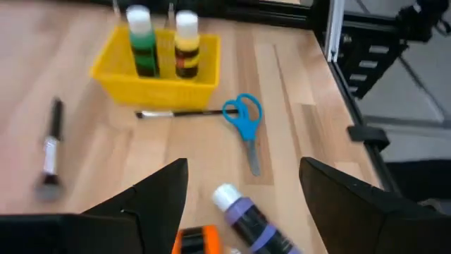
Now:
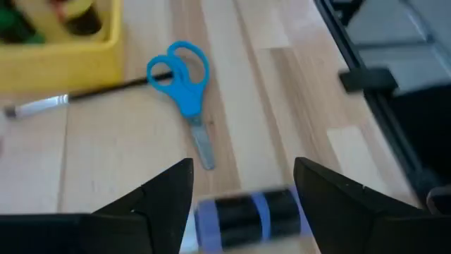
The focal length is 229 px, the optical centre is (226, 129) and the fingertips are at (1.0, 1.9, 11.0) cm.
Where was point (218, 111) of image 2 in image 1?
[264, 141]
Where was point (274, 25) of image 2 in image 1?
[305, 90]
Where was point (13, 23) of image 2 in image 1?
[153, 66]
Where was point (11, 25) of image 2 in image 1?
[153, 66]
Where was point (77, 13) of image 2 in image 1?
[190, 65]
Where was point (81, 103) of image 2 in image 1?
[179, 118]
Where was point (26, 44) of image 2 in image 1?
[154, 77]
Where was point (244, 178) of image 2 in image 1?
[278, 185]
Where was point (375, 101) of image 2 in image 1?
[372, 150]
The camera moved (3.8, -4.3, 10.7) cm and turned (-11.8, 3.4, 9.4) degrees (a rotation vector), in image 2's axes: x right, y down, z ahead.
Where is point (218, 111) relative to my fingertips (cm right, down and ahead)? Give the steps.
Match in image 1: (264, 141)
Lens distortion: small
Without the rotation = (264, 141) rotated by (11.8, -3.4, -9.4) degrees = (248, 89)
Parallax in x = 248 - 218 = 30 px
Pixels from centre = 248 - 226 = 22 px
Depth = (focal length * move right - pixels from centre * move ahead) / parallax = (229 * 3.8 - 22 * 10.7) / 30 = (870.2 - 235.4) / 30 = 634.8 / 30 = 21.2 cm
Right of the camera = (x - centre x) * depth / focal length = (218 - 226) * 21.2 / 229 = -0.7 cm
Down from the camera = (y - centre y) * depth / focal length = (111 - 129) * 21.2 / 229 = -1.7 cm
Offset = (right, down, depth) - fingertips = (-0.7, -1.7, 21.2) - (1.0, 1.9, 11.0) = (-1.7, -3.6, 10.2) cm
Between the fingers? no
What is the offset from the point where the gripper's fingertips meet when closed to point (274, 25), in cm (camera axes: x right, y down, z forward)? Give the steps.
Match in image 1: (305, 90)
Lens distortion: small
Without the rotation = (305, 90) rotated by (11.8, -3.4, -9.4) degrees = (283, 28)
Parallax in x = 283 - 274 = 9 px, too small to triangulate
Estimated depth ≈ 25.8 cm
Right of the camera = (x - centre x) * depth / focal length = (274 - 226) * 25.8 / 229 = 5.4 cm
Down from the camera = (y - centre y) * depth / focal length = (25 - 129) * 25.8 / 229 = -11.7 cm
Offset = (right, down, depth) - fingertips = (5.4, -11.7, 25.8) - (1.0, 1.9, 11.0) = (4.4, -13.6, 14.8) cm
Between the fingers? no
